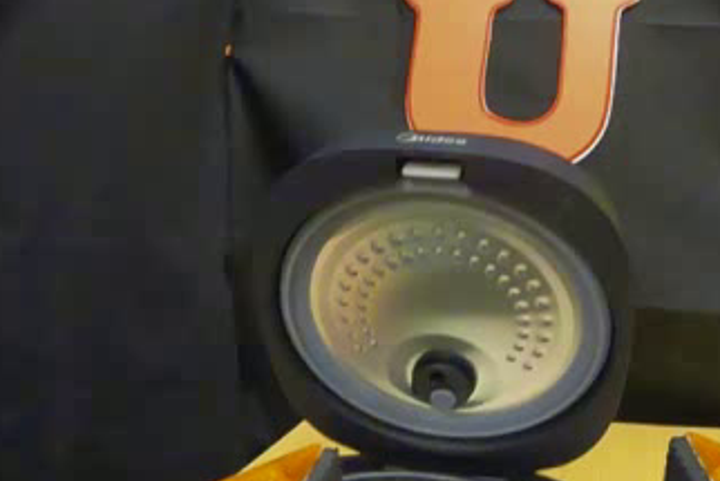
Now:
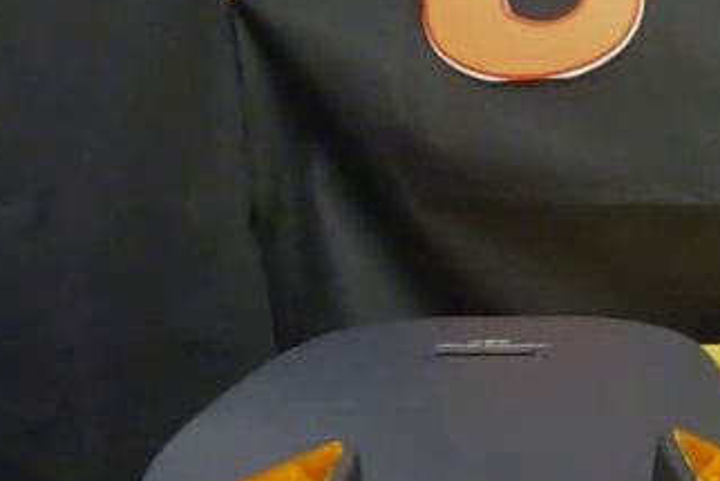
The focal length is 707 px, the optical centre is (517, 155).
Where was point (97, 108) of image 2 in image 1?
[91, 151]
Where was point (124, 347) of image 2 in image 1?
[95, 372]
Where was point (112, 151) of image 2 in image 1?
[102, 192]
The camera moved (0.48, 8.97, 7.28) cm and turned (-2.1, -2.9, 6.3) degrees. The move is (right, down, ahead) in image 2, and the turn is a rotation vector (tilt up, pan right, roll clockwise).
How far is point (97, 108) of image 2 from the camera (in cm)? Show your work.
Match in image 1: (91, 151)
Lens distortion: too large to triangulate
Estimated depth ≈ 76.0 cm
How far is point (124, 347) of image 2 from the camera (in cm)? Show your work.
Match in image 1: (95, 372)
Lens distortion: too large to triangulate
Estimated depth ≈ 77.1 cm
